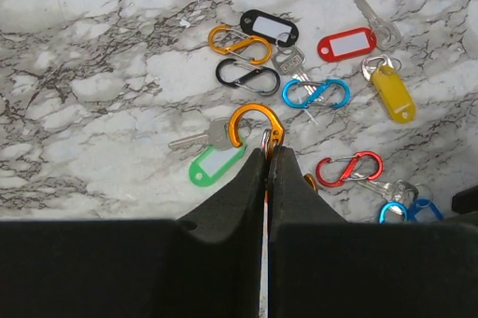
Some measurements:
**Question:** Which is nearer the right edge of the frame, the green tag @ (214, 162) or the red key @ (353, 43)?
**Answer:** The red key

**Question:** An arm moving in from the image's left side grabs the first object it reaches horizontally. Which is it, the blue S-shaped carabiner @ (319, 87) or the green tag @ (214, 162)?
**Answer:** The green tag

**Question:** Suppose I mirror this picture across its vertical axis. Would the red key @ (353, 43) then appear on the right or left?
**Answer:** Left

